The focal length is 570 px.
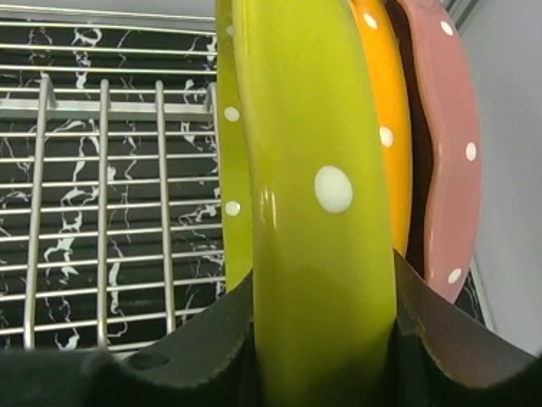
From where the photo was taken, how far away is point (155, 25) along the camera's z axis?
618 millimetres

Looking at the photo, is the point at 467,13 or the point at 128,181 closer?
the point at 128,181

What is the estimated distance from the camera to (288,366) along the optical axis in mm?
87

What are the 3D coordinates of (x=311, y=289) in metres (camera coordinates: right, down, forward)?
(0.006, 0.013, 0.088)

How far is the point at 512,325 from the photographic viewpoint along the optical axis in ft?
1.82

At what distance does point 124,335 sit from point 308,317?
1.407ft

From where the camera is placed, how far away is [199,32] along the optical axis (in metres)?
0.63

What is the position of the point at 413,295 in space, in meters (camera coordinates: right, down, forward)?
(0.026, 0.017, 0.101)

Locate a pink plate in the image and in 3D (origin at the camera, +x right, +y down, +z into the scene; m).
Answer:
(449, 161), at (0.061, -0.014, 0.186)

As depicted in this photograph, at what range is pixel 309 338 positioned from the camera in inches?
3.44

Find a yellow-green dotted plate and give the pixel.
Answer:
[298,118]

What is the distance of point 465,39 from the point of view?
24.71 inches

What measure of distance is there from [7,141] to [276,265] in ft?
1.70

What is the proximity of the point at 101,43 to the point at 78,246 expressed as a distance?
0.22 m

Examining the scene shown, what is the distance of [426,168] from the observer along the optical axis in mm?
189

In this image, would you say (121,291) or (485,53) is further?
(485,53)

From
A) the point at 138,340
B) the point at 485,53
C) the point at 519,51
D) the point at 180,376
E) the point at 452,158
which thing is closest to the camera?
the point at 180,376

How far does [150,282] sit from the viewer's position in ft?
1.67

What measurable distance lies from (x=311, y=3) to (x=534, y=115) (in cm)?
48.7

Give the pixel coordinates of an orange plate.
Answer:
[380,105]

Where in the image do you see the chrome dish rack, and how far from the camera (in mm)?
[48,191], 529 mm
